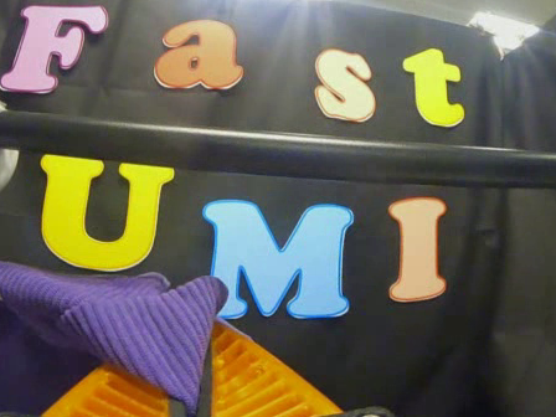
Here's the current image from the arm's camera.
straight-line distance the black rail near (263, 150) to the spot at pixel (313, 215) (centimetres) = 79.9
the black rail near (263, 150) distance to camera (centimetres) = 15.2
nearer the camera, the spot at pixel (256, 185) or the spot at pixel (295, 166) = spot at pixel (295, 166)
